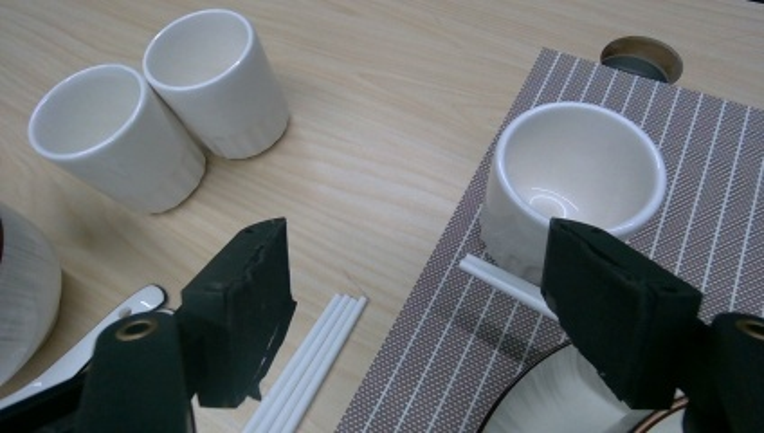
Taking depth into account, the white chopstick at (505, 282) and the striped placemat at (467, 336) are 42 millimetres apart.
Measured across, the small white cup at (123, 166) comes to 55 millimetres.
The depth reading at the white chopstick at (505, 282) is 167 millimetres.
